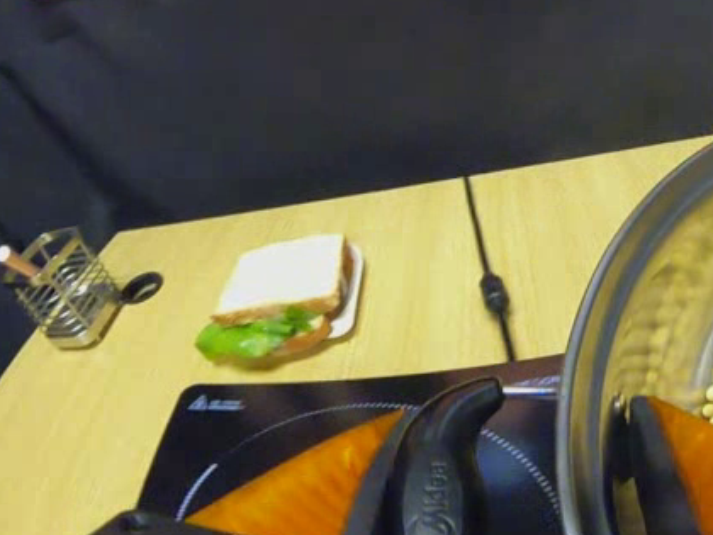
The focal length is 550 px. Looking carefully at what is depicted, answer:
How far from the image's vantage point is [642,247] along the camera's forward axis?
5.51 inches

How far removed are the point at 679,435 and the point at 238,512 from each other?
0.328 feet

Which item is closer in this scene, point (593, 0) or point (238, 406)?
point (238, 406)

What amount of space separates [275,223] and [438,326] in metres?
0.31

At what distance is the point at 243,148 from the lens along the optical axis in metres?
0.70

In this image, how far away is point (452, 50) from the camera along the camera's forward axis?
1.803ft

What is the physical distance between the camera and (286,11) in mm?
548

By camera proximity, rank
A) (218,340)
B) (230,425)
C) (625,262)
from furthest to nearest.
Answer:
(218,340), (230,425), (625,262)

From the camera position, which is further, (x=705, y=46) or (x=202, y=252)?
(x=202, y=252)

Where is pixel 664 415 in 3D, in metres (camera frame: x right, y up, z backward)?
(0.073, -0.046, -0.117)

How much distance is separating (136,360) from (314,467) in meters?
0.44

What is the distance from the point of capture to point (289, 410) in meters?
0.32

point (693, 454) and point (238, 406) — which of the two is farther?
point (238, 406)

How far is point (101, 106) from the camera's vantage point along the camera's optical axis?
68.5 centimetres

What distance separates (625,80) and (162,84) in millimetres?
580

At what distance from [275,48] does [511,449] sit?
540 millimetres

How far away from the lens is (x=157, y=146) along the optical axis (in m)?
0.72

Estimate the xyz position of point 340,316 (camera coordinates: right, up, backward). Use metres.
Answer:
(-0.014, -0.046, -0.443)

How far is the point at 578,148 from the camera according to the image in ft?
2.01

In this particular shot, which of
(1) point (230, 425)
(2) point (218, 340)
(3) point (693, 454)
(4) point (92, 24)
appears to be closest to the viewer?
(3) point (693, 454)

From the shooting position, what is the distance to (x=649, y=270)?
0.14 m

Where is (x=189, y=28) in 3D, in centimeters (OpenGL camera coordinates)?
(-22.0, 30.7, -57.9)

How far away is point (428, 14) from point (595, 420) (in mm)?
541
